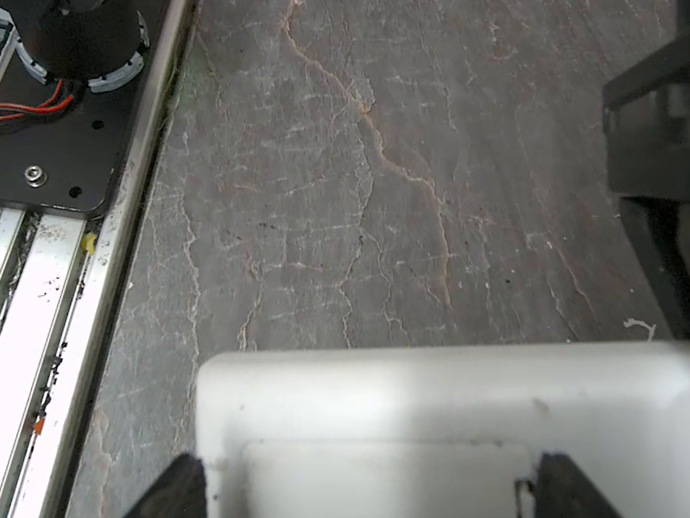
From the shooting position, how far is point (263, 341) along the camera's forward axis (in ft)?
0.95

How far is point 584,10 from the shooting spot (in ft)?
1.44

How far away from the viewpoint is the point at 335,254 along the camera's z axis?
31.4 cm

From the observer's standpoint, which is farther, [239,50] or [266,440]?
[239,50]

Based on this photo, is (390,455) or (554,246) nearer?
(390,455)

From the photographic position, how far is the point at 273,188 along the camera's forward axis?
318 millimetres

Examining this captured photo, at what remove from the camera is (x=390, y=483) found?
107 millimetres

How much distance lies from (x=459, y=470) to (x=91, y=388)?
218mm

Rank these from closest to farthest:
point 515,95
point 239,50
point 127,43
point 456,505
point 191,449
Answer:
1. point 456,505
2. point 191,449
3. point 127,43
4. point 239,50
5. point 515,95

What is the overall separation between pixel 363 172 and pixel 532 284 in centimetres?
13.1

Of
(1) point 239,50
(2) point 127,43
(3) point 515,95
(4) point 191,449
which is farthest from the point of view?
(3) point 515,95

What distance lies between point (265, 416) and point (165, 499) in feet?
0.10

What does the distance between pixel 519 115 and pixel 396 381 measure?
327mm

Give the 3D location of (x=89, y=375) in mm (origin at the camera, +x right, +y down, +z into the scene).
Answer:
(-123, 51, 268)

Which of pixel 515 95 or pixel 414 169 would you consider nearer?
pixel 414 169

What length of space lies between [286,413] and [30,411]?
20.0 centimetres

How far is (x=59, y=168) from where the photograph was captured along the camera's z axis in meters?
0.28

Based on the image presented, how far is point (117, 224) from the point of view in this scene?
0.29 meters

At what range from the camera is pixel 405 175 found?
341 millimetres

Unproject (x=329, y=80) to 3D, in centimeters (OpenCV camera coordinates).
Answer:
(-1.1, -11.9, 35.2)

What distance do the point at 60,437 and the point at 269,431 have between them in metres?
0.19

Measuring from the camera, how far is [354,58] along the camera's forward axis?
0.36 m

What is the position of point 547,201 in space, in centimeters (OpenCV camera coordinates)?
(14.6, -3.9, 36.1)
